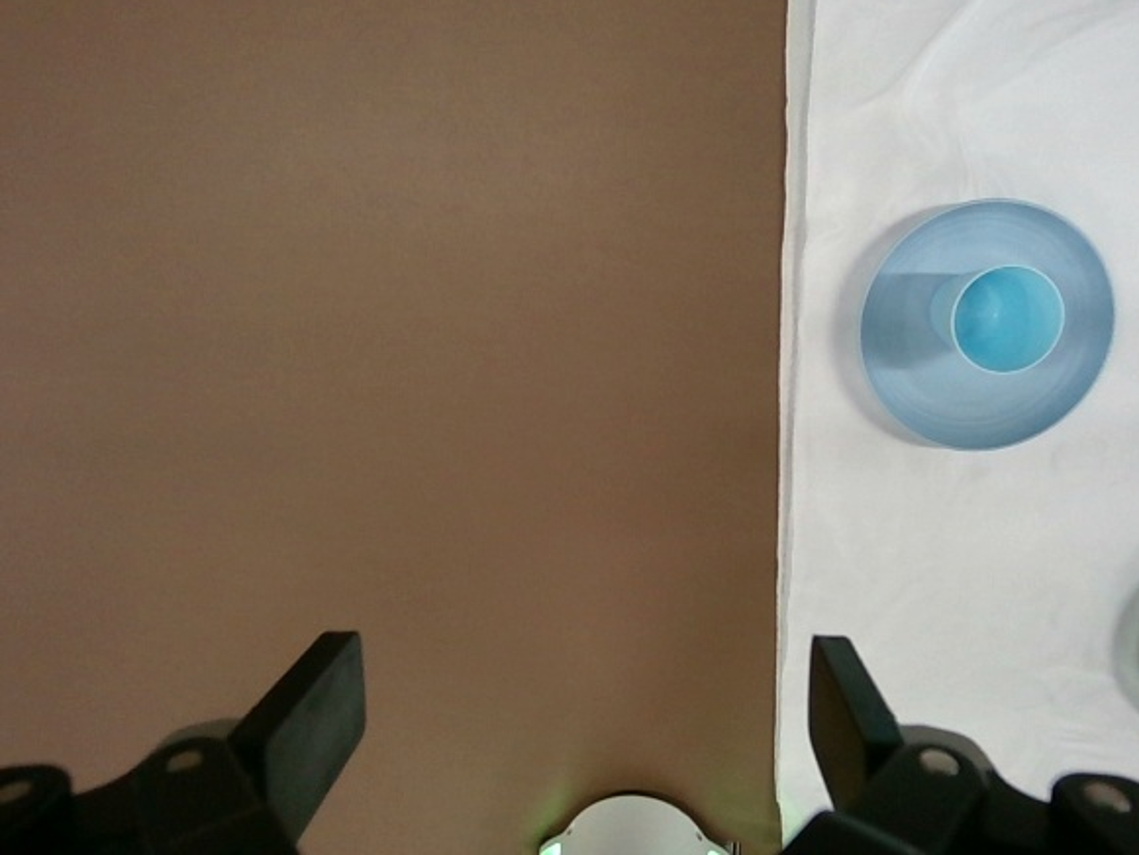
1. Please work out how wide the cup at (1000, 314) is. [inches]
3.7 inches
